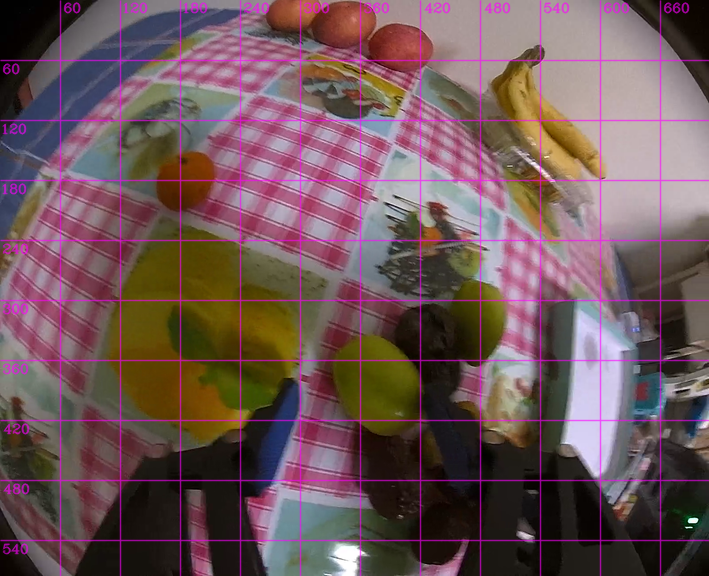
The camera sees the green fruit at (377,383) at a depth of 11.0 centimeters.
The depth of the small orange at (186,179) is 10.9 centimeters.
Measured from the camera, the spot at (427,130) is 21.0 centimeters away.
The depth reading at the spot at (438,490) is 13.6 centimeters.
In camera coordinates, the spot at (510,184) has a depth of 24.1 centimeters.
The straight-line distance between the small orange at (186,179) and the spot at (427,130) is 21.1 centimeters.
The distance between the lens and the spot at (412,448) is 14.4 centimeters.
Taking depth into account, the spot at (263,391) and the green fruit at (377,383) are 5.9 centimeters apart.
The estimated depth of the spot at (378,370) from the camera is 11.1 centimeters.
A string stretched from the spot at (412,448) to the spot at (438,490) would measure 3.5 centimeters.
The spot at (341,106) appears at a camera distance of 18.2 centimeters.
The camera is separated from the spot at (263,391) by 12.8 centimeters.
